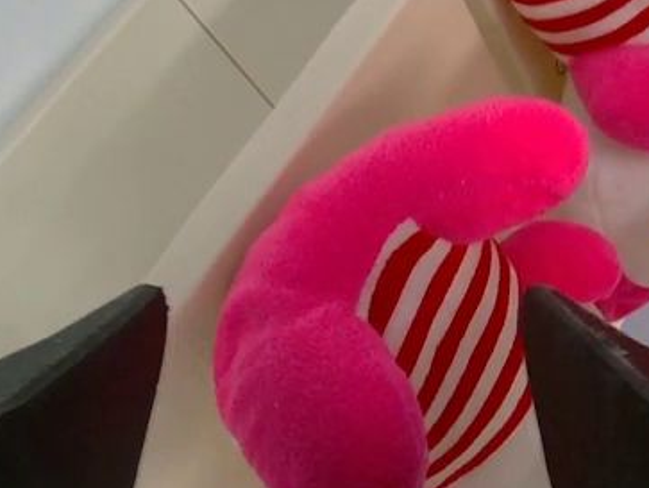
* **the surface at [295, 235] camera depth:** 0.176 m
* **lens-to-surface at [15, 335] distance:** 0.373 m
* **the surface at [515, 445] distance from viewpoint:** 0.205 m
